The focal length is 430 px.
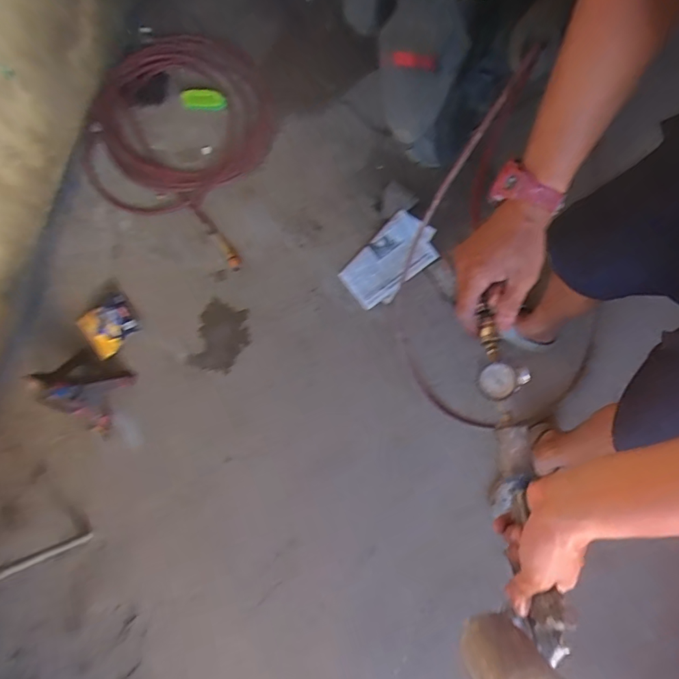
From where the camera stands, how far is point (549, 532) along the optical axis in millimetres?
390

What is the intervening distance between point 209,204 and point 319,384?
617 mm

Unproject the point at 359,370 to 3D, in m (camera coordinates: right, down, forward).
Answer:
(0.054, 0.086, 1.193)

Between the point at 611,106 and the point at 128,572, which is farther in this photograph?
the point at 128,572

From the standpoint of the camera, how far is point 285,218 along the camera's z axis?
50.57 inches

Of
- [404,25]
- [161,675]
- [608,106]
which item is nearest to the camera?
[608,106]

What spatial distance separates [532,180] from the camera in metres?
0.454

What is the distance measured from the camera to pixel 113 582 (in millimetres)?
1108

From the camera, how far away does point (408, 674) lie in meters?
1.079

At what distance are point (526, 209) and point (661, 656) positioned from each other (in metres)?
1.267

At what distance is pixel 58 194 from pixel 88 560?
97.2 cm

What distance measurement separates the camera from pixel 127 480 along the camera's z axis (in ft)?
3.689

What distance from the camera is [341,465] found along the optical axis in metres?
1.146

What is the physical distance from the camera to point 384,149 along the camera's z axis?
4.293ft

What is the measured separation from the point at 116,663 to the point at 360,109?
162.3 centimetres

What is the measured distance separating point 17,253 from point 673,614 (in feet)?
6.277

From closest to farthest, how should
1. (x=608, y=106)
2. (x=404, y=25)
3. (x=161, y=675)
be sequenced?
(x=608, y=106) → (x=404, y=25) → (x=161, y=675)

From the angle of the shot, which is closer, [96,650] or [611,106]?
[611,106]

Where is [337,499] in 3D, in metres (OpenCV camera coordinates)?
(-0.006, 0.421, 1.138)

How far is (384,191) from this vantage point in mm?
1301

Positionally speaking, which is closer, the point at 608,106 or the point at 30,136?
the point at 608,106

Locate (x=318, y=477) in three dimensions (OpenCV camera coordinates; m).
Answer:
(-0.055, 0.364, 1.138)

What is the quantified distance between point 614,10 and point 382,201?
37.51 inches
